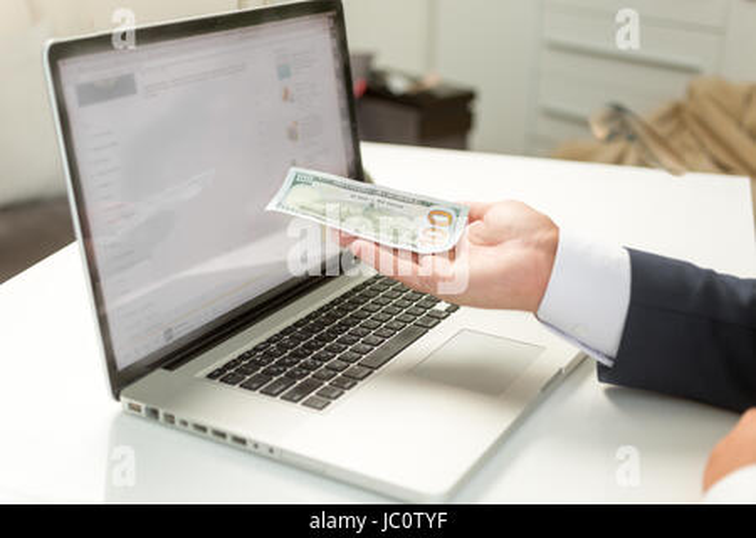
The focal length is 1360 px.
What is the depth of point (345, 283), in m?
1.11
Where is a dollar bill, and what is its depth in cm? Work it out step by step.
Location: (372, 210)
Opposite edges: (279, 190), (462, 231)
Size in the image = √((462 − 279)² + (231 − 190)²) = 188 px
Real size ≈ 14.6 cm
Depth = focal length × real size / size in the image = 1360 × 14.6 / 188 = 105.6 cm
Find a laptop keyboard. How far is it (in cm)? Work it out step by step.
Location: (335, 343)
Opposite edges: (207, 377), (439, 300)
Size in the image = √((439 − 207)² + (377 − 300)²) = 244 px
Real size ≈ 18.0 cm
Depth = focal length × real size / size in the image = 1360 × 18.0 / 244 = 100.3 cm
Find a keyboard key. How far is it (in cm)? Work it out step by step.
Location: (393, 347)
Opposite edges: (363, 365), (424, 328)
Size in the image = √((424 − 363)² + (365 − 328)²) = 71 px
Real size ≈ 5.2 cm
Depth = focal length × real size / size in the image = 1360 × 5.2 / 71 = 99.6 cm
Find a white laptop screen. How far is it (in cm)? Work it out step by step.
Location: (199, 167)
Opposite edges: (111, 352), (276, 22)
Size in the image = √((276 − 111)² + (352 − 22)²) = 369 px
Real size ≈ 26.6 cm
Depth = focal length × real size / size in the image = 1360 × 26.6 / 369 = 98.0 cm
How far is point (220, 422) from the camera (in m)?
0.91
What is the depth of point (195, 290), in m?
0.98
